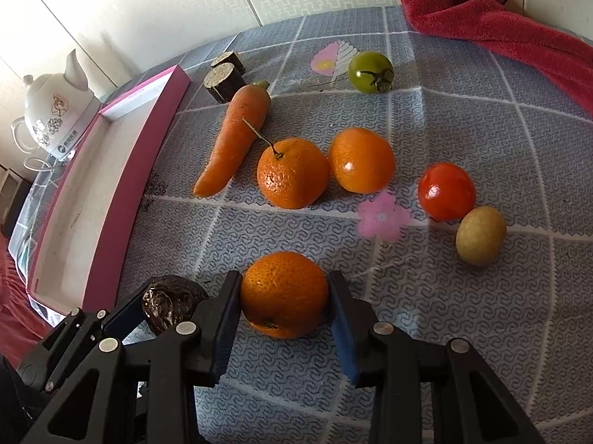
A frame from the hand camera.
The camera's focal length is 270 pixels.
For someone facing the camera, would it be right to tell them the carrot is on their right compared to the red tomato @ (446, 191)?
A) no
B) yes
B
Is pulling the red tomato @ (446, 191) to the right in the photo a way to move it away from the carrot?
A) yes
B) no
A
If the camera focused exactly on the orange @ (283, 294), would the carrot be blurred because it lies in front of the focus or behind the focus?
A) in front of the focus
B) behind the focus
B
